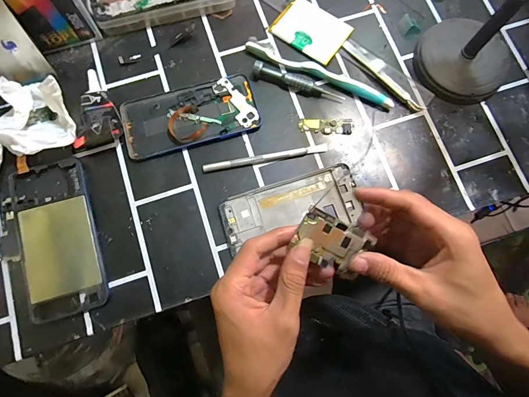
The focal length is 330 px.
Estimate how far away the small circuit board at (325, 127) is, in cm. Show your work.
Edges: (298, 126), (353, 127)
Actual size across the view ≈ 6.4 cm
Size in pixels = √((353 - 298)² + (127 - 126)²) = 55 px
Depth = focal length · actual size / size in pixels = 330 · 6.4 / 55 = 38.4 cm
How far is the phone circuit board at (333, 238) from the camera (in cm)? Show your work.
Edges: (305, 214), (373, 247)
Actual size across the view ≈ 6.1 cm
Size in pixels = √((373 - 305)² + (247 - 214)²) = 76 px
Depth = focal length · actual size / size in pixels = 330 · 6.1 / 76 = 26.5 cm
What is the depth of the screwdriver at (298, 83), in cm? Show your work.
Edges: (251, 69), (346, 98)
Actual size across the view ≈ 11.7 cm
Size in pixels = √((346 - 251)² + (98 - 69)²) = 99 px
Depth = focal length · actual size / size in pixels = 330 · 11.7 / 99 = 39.0 cm
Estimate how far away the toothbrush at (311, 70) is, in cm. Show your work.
Edges: (245, 43), (393, 102)
Actual size across the view ≈ 19.0 cm
Size in pixels = √((393 - 245)² + (102 - 43)²) = 159 px
Depth = focal length · actual size / size in pixels = 330 · 19.0 / 159 = 39.4 cm
